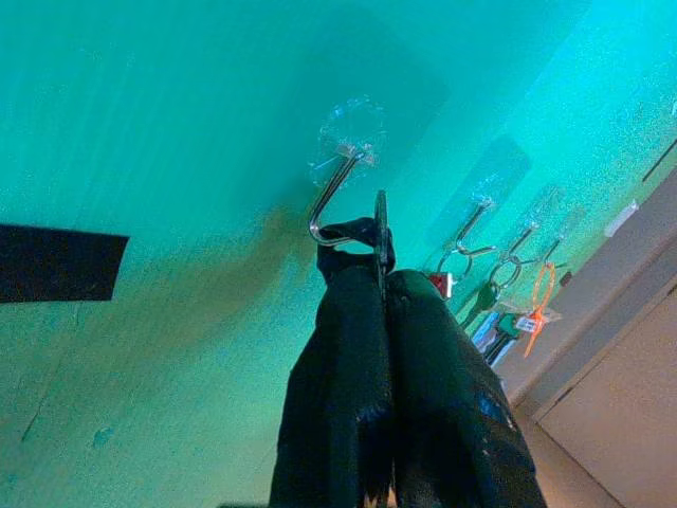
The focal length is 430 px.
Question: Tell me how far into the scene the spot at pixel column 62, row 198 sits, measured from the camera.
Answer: 7.2 cm.

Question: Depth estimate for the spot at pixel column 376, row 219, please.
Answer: 10.7 cm.

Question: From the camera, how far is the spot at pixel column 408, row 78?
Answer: 10.3 cm.

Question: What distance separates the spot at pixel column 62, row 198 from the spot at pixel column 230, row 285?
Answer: 4.7 cm.

